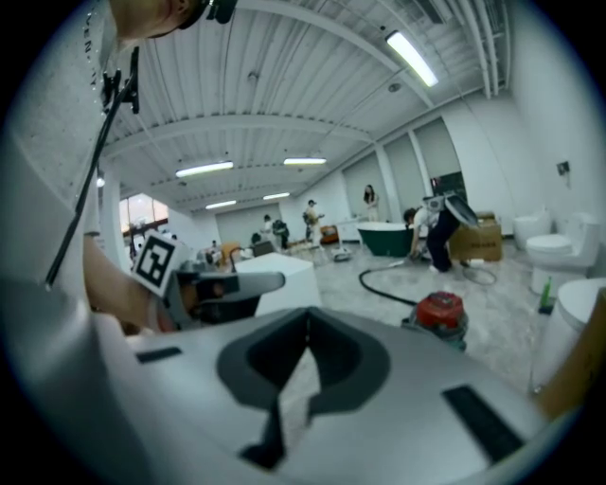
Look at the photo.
(1) Point (257, 219) vs point (203, 300): is the first one nearer the camera? Answer yes or no.
Solution: no
(2) Please tell me the depth of point (418, 297) as seen from the camera. Give it in m. Leave out the unit.
Solution: 1.1
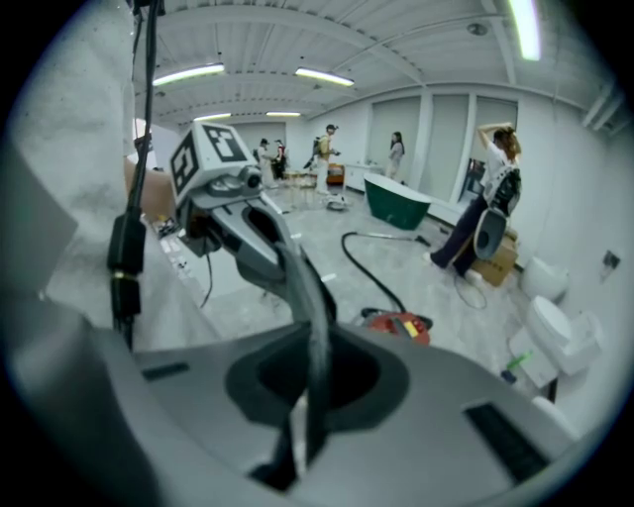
(3) Point (231, 270) vs point (328, 238): is the first one nearer the camera? Answer yes or no.
Solution: yes
(4) Please tell me the depth of point (409, 196) as seen from the camera. Give it in m. Leave out the unit.
Solution: 2.2
